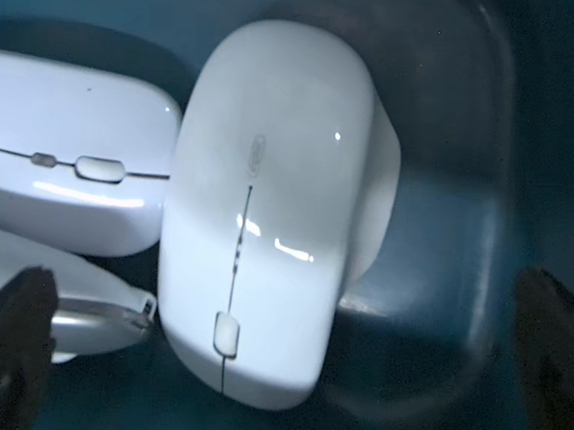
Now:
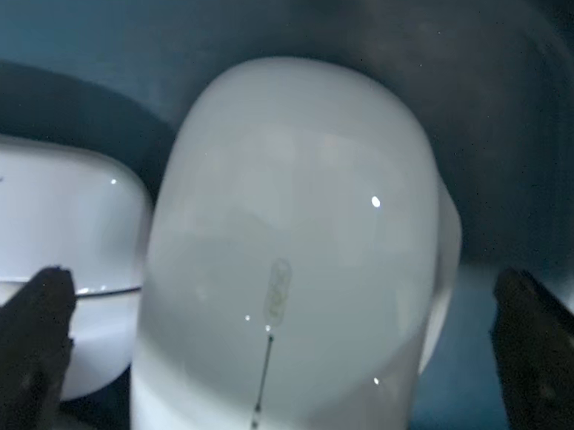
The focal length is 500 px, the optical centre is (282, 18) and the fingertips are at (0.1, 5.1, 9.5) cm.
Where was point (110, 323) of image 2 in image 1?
[150, 197]
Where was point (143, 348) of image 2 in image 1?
[169, 202]
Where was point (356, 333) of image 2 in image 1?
[308, 189]
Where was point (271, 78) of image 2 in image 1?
[263, 28]
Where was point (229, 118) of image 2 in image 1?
[234, 51]
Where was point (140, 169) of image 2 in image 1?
[177, 96]
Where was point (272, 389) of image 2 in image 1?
[251, 223]
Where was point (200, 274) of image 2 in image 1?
[208, 148]
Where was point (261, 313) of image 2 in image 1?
[245, 174]
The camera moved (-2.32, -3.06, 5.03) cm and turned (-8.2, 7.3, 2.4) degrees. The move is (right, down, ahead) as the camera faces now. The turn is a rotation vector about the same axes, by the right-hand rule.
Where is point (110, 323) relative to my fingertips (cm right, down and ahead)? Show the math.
Same point in image 1: (150, 197)
Lens distortion: small
Without the rotation = (150, 197) rotated by (8.2, -7.3, -2.4) degrees = (92, 132)
Parallax in y = 132 - 323 = -191 px
Pixels from centre = 132 - 18 = 114 px
Depth = (focal length × move down - pixels from centre × move ahead) / parallax = (500 × (-3.06) - 114 × 5.03) / (-191) = (-1530 - 573.42) / (-191) = -2103.42 / (-191) = 11.0 cm
Right of the camera ≈ -3.8 cm
Down from the camera ≈ 6.3 cm
Offset = (right, down, depth) - fingertips = (-3.8, 6.3, 11.0) - (0.1, 5.1, 9.5) = (-3.9, 1.2, 1.5) cm
Would the fingertips close on that exact spot? maybe
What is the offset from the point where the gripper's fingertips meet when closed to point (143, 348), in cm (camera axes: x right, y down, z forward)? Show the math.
Same point in image 1: (169, 202)
Lens distortion: small
Without the rotation = (169, 202) rotated by (8.2, -7.3, -2.4) degrees = (112, 135)
Parallax in y = 135 - 348 = -213 px
Pixels from centre = 135 - 18 = 117 px
Depth = (focal length × move down - pixels from centre × move ahead) / parallax = (500 × (-3.06) - 117 × 5.03) / (-213) = (-1530 - 588.51) / (-213) = -2118.51 / (-213) = 9.9 cm
Right of the camera ≈ -2.8 cm
Down from the camera ≈ 6.1 cm
Offset = (right, down, depth) - fingertips = (-2.8, 6.1, 9.9) - (0.1, 5.1, 9.5) = (-2.9, 1.0, 0.4) cm
Would the fingertips close on that exact spot? maybe
